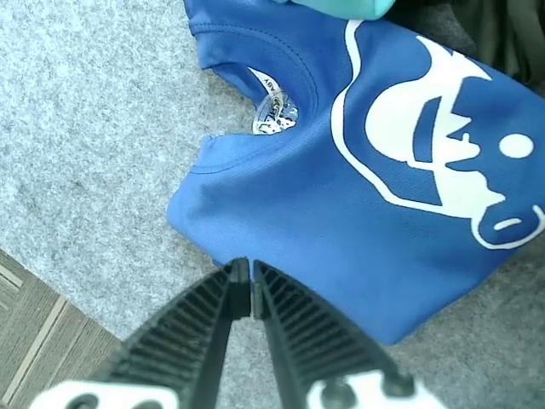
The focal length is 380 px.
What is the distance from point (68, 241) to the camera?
27.7cm

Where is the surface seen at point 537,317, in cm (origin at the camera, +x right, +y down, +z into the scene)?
(15.4, 6.4, 22.2)

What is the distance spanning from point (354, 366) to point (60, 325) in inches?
46.26

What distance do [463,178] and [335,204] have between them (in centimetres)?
5.9

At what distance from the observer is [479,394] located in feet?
0.750

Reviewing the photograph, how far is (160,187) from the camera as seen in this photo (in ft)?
0.857

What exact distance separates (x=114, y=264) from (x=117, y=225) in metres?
0.028

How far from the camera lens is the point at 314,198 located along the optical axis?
0.199 metres

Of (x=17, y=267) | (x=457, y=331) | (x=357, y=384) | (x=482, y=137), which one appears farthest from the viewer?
(x=17, y=267)

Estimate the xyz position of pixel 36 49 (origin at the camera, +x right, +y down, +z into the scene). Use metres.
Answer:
(-0.166, -0.110, 0.271)

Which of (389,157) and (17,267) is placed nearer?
(389,157)

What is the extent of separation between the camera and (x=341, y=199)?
0.196 meters

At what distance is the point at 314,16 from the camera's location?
0.176m

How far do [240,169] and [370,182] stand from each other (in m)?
0.066

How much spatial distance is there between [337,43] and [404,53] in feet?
0.101

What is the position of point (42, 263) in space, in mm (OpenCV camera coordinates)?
(-166, 42, 281)

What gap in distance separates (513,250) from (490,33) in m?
0.105

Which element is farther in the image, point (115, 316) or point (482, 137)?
point (115, 316)

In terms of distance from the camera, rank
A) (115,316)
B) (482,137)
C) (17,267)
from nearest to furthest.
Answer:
(482,137), (115,316), (17,267)

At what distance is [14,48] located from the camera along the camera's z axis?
27.5 centimetres

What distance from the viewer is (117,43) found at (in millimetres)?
260

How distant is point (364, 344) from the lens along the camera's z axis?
0.296ft

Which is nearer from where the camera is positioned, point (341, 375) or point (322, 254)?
point (341, 375)
